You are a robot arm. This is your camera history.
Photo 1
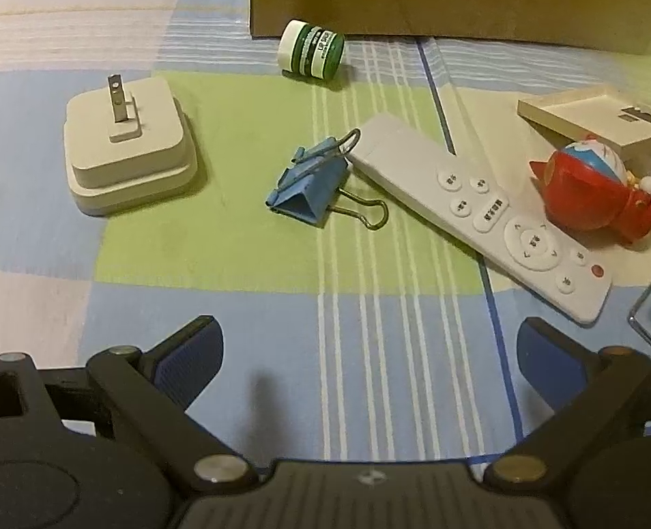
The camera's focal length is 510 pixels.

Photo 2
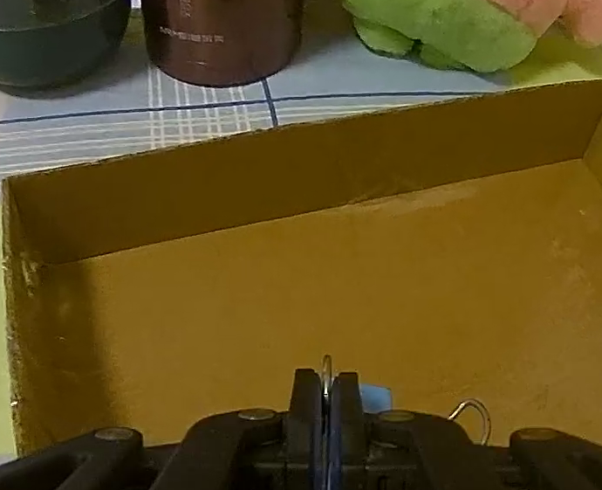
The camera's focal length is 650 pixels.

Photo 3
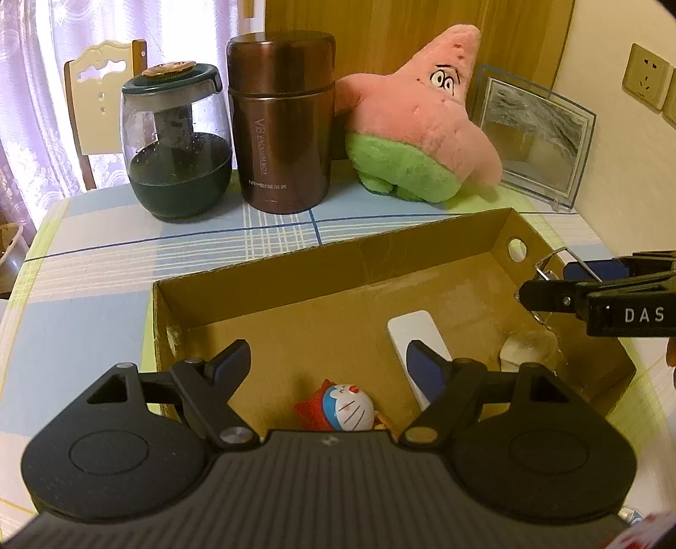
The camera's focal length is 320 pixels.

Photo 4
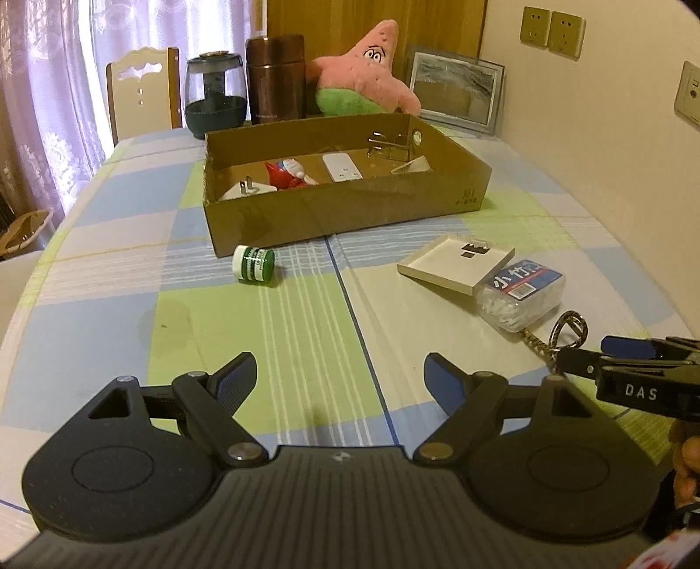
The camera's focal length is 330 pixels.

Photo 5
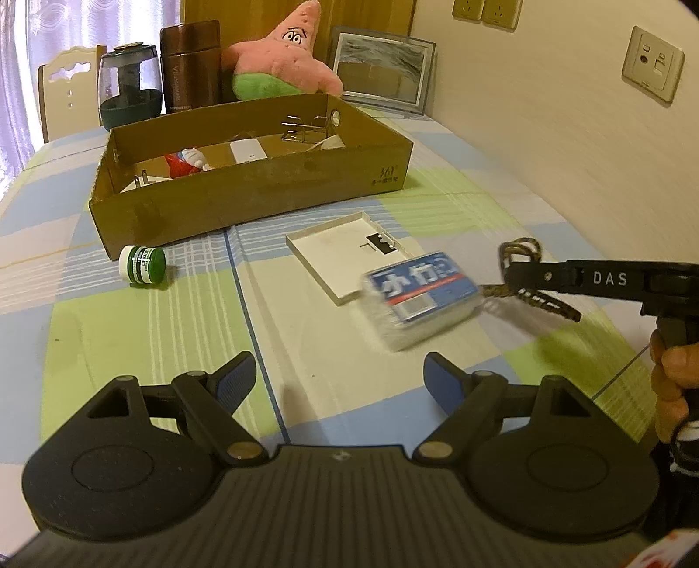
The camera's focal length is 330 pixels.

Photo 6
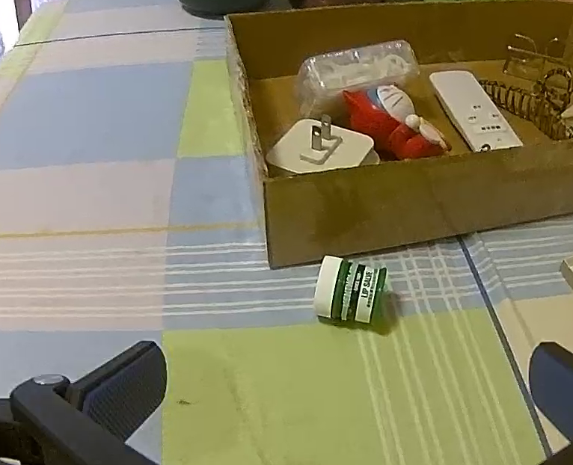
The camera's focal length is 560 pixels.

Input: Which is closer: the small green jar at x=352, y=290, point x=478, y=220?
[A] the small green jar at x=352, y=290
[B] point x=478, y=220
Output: A
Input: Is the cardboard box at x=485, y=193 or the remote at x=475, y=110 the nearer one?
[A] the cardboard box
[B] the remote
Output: A
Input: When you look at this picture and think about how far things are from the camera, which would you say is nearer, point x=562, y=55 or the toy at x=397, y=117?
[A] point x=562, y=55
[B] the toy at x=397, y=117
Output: B
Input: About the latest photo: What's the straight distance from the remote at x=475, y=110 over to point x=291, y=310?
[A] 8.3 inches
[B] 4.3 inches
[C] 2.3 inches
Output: A
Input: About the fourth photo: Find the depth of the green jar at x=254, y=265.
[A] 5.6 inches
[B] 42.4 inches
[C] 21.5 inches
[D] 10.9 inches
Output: D
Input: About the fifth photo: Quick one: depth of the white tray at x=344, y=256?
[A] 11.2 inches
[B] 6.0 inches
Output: A
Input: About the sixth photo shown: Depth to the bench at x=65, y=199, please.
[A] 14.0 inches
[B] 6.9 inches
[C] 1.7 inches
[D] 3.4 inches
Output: A
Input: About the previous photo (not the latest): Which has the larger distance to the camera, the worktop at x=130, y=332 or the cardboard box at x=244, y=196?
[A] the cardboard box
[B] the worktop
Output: A
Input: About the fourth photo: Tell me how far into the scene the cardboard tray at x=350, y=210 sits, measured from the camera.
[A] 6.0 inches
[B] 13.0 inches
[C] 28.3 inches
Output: B
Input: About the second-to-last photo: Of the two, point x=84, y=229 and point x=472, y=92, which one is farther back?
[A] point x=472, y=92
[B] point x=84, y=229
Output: A
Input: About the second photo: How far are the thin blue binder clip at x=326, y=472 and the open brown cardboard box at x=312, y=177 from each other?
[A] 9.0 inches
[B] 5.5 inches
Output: A
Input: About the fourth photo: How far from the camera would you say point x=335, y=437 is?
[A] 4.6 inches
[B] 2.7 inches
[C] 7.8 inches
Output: C
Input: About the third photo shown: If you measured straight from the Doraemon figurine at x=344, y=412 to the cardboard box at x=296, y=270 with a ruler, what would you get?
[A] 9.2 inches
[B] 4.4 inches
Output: B
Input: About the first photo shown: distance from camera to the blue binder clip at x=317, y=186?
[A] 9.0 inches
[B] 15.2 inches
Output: A
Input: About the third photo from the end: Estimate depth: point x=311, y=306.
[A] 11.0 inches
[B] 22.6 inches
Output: A
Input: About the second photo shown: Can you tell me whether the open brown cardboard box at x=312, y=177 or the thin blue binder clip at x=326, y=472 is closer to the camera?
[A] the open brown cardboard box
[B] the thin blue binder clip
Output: B
